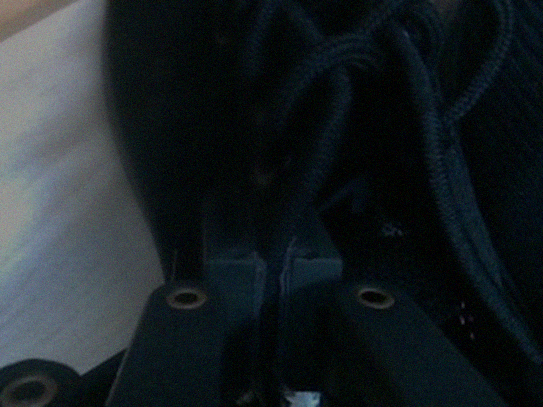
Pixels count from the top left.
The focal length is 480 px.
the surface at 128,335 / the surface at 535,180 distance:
13.9 centimeters
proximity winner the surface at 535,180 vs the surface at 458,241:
the surface at 458,241
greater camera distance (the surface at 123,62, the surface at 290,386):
the surface at 123,62
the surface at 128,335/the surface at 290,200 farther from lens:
the surface at 128,335
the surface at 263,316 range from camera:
8.5 centimeters
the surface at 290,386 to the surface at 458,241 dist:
4.6 centimeters
